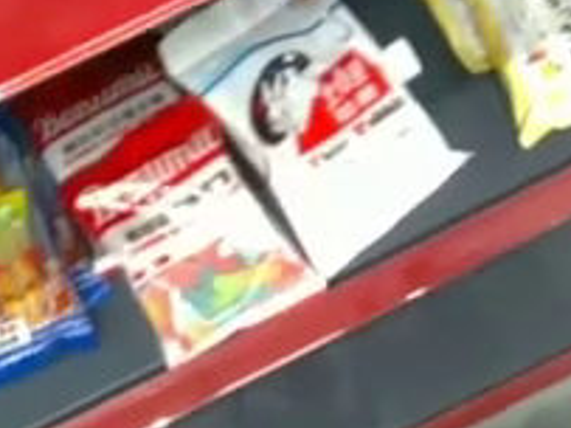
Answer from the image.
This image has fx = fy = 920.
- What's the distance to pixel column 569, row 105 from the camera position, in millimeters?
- 712 millimeters
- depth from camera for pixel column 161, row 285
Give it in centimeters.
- 66.4 centimeters
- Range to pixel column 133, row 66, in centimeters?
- 76.5 centimeters
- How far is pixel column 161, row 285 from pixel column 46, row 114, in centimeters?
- 18.8 centimeters
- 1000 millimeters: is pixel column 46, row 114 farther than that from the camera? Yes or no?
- no
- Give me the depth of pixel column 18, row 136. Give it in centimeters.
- 72.6 centimeters
